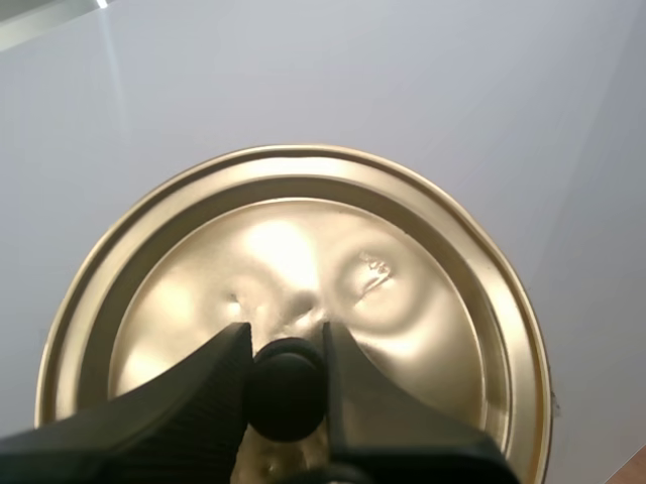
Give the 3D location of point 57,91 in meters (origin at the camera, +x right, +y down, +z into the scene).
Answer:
(-0.321, -0.177, 0.457)

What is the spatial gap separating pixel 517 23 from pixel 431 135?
0.678 ft

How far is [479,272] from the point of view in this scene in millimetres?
134

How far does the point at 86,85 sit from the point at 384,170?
47.4 cm

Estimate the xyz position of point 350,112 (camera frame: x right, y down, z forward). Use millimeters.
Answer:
(25, -158, 480)

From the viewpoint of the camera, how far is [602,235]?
496 millimetres

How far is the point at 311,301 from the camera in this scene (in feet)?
0.449

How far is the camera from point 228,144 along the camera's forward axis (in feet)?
1.525

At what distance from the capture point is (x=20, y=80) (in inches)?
17.88

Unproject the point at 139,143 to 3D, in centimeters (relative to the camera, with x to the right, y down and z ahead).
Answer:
(-22.3, -11.5, 45.8)

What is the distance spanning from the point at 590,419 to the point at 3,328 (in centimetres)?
73.4

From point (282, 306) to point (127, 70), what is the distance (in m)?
0.461

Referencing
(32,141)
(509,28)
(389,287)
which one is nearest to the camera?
(389,287)

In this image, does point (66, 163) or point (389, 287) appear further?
point (66, 163)

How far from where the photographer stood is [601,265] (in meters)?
0.500

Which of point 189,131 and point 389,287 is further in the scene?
point 189,131

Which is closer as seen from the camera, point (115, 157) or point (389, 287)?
point (389, 287)

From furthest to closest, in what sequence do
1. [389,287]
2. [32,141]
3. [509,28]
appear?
[509,28]
[32,141]
[389,287]

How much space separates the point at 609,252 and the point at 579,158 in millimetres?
127

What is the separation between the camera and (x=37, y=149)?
444mm

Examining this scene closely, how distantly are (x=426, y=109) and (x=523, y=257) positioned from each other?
8.57 inches

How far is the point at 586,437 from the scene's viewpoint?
0.538 m

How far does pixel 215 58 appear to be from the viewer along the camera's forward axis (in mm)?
480
